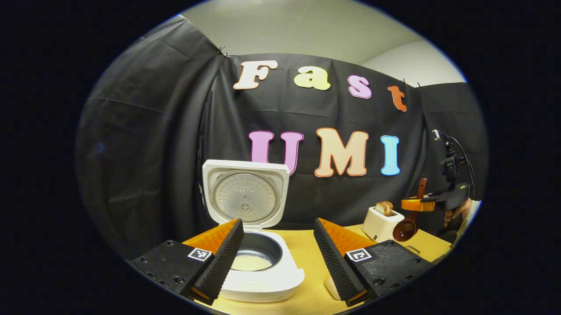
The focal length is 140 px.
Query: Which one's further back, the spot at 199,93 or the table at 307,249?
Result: spot at 199,93
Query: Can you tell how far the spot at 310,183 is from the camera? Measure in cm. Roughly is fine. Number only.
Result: 81
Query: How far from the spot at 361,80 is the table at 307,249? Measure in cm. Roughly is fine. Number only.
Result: 129
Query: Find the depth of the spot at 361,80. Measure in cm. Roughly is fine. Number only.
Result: 78
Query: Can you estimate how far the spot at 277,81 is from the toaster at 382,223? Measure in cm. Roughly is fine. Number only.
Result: 112
